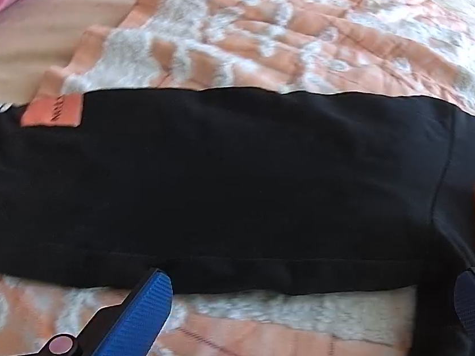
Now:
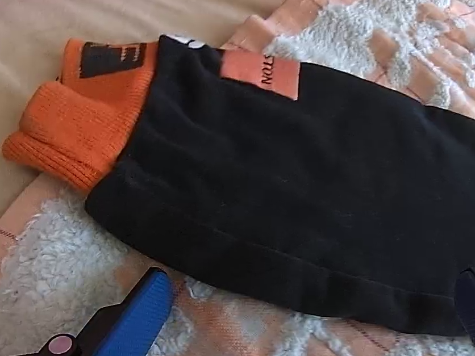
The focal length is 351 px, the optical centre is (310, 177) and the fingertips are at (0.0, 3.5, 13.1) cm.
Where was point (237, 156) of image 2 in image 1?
[28, 183]
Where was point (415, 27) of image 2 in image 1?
[208, 21]
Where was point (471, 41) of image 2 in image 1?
[268, 14]
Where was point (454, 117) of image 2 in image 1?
[230, 92]
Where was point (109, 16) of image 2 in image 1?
out of view
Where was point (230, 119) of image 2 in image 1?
[26, 157]
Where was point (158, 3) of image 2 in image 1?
out of view
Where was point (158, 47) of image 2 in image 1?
out of view
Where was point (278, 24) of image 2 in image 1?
[77, 65]
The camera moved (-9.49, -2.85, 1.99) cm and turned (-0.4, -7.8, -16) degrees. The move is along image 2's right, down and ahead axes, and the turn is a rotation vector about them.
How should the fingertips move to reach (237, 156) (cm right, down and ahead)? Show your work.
Same point in image 1: (28, 183)
Lens distortion: too large to triangulate
Estimated depth ≈ 14.1 cm
Right of the camera = (x - centre x) * depth / focal length = (237 - 310) * 14.1 / 351 = -2.9 cm
Down from the camera = (y - centre y) * depth / focal length = (156 - 177) * 14.1 / 351 = -0.8 cm
Offset = (right, down, depth) - fingertips = (-2.9, -0.8, 14.1) - (0.0, 3.5, 13.1) = (-2.9, -4.3, 1.0) cm
Between the fingers? no
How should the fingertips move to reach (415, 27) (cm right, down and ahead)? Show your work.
Same point in image 1: (208, 21)
Lens distortion: too large to triangulate
Estimated depth ≈ 25.6 cm
Right of the camera ≈ 8.4 cm
Down from the camera ≈ -12.1 cm
Offset = (right, down, depth) - fingertips = (8.4, -12.1, 25.6) - (0.0, 3.5, 13.1) = (8.4, -15.6, 12.5) cm
Between the fingers? no
